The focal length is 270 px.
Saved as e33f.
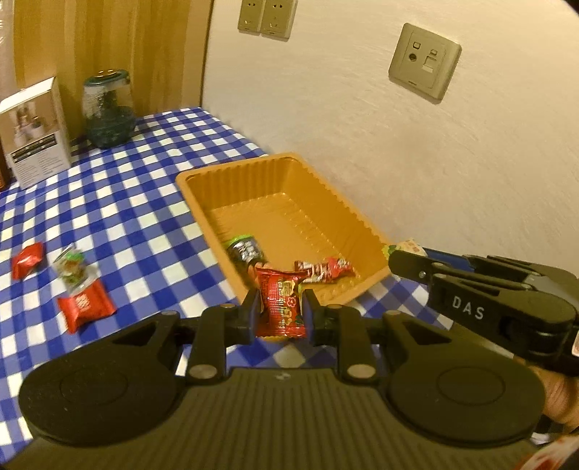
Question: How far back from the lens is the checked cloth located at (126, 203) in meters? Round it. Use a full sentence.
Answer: The estimated depth of the checked cloth located at (126, 203) from the camera is 0.39 metres.

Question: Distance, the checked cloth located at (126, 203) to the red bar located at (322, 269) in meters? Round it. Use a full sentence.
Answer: As the crow flies, the checked cloth located at (126, 203) to the red bar located at (322, 269) is 0.33 metres.

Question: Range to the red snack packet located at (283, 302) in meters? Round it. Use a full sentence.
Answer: In camera coordinates, the red snack packet located at (283, 302) has a depth of 0.14 metres.

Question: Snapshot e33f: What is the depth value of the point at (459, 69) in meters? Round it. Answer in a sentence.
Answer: The distance from the camera to the point at (459, 69) comes out to 0.24 metres.

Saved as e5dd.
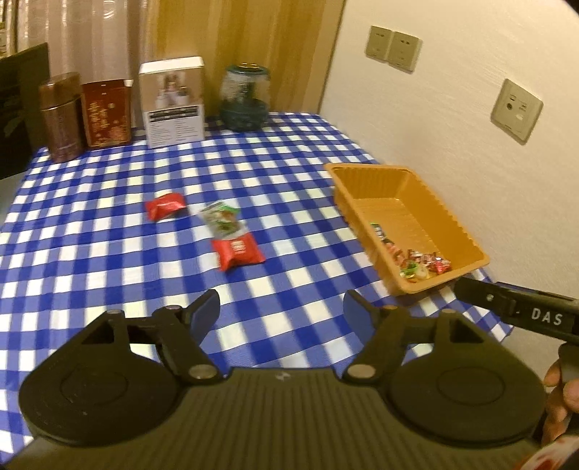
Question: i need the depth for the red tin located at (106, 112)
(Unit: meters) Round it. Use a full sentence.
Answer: The depth at the red tin located at (106, 112) is 0.46 metres.

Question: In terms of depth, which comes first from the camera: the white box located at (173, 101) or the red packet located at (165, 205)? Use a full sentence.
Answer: Of the white box located at (173, 101) and the red packet located at (165, 205), the lower depth value goes to the red packet.

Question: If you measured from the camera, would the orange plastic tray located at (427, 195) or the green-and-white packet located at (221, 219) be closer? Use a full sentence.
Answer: Of the orange plastic tray located at (427, 195) and the green-and-white packet located at (221, 219), the shallower in depth is the green-and-white packet.

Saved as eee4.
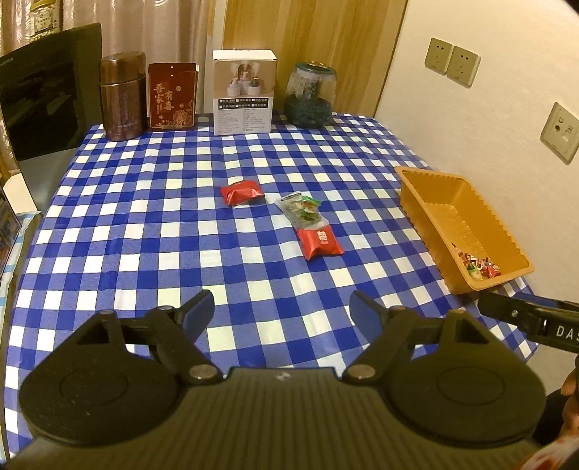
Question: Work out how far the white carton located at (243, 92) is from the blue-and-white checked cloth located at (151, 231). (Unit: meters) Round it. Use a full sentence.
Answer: The white carton located at (243, 92) and the blue-and-white checked cloth located at (151, 231) are 0.35 metres apart.

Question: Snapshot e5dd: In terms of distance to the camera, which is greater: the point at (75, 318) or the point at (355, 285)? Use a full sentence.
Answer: Checking the point at (75, 318) against the point at (355, 285), the farther from the camera turns out to be the point at (355, 285).

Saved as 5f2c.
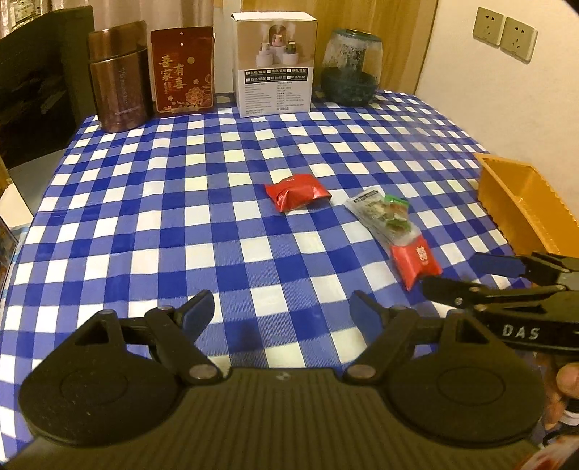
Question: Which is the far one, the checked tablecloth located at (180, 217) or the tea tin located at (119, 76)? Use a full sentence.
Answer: Given the checked tablecloth located at (180, 217) and the tea tin located at (119, 76), the farther one from the lens is the tea tin.

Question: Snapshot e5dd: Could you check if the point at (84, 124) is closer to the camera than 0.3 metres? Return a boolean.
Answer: false

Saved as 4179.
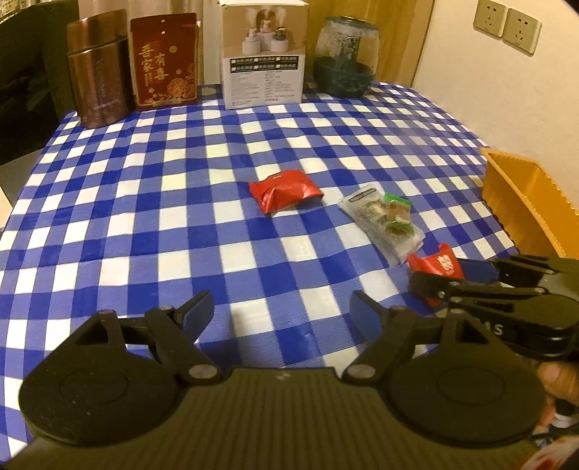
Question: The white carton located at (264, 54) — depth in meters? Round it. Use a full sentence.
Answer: From the viewpoint of this photo, the white carton located at (264, 54) is 0.35 metres away.

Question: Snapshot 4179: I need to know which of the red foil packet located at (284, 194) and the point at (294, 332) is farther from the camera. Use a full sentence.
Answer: Of the pair the red foil packet located at (284, 194) and the point at (294, 332), the one farther out is the red foil packet located at (284, 194).

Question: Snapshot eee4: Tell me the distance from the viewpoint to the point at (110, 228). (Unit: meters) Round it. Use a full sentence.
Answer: From where the picture was taken, the point at (110, 228) is about 0.34 metres away.

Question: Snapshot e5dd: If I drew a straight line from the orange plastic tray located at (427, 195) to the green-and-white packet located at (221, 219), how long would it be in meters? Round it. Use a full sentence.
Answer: The segment joining the orange plastic tray located at (427, 195) and the green-and-white packet located at (221, 219) has a length of 0.38 metres.

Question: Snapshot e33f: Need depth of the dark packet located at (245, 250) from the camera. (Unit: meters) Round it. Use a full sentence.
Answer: The dark packet located at (245, 250) lies at roughly 0.35 metres from the camera.

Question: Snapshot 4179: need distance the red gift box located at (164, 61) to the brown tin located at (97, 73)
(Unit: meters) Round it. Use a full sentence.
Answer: The red gift box located at (164, 61) and the brown tin located at (97, 73) are 0.11 metres apart.

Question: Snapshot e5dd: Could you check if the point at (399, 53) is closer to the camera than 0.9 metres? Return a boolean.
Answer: true

